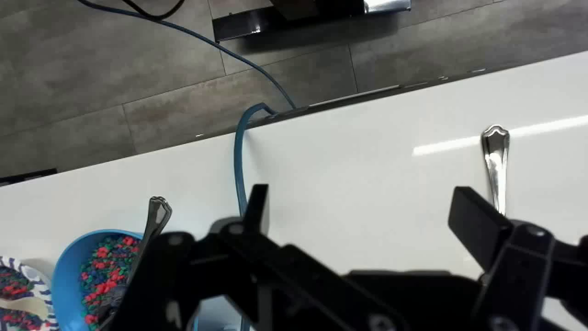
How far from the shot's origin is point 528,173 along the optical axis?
1.056 ft

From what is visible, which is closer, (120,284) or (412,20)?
(120,284)

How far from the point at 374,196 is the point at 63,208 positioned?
39.2 centimetres

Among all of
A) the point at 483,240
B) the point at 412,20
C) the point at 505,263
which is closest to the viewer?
the point at 505,263

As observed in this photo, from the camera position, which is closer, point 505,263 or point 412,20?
point 505,263

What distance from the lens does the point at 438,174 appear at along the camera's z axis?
338 mm

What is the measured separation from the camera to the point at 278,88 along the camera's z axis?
3.970ft

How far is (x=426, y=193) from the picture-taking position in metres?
0.343

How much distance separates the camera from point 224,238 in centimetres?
11.0

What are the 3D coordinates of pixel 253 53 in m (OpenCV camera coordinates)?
(-0.155, -0.407, 1.210)

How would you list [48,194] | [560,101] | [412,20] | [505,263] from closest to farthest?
[505,263] < [560,101] < [48,194] < [412,20]

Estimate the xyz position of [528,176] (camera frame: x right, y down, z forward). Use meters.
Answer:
(0.221, 0.009, 0.323)

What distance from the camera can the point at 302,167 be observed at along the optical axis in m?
0.365

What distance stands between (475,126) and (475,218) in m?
0.220

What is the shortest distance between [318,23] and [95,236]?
907 mm

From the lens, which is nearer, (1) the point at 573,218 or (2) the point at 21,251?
(1) the point at 573,218

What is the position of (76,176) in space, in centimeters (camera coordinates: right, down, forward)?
(-27.6, 1.2, 42.3)

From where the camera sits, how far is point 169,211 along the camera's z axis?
31.4 cm

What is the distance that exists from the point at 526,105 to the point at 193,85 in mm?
1161

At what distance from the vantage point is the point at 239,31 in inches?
42.27

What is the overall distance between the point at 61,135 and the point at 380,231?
5.031ft

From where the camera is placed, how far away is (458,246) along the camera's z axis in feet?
1.132

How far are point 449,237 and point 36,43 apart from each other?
1.701 m
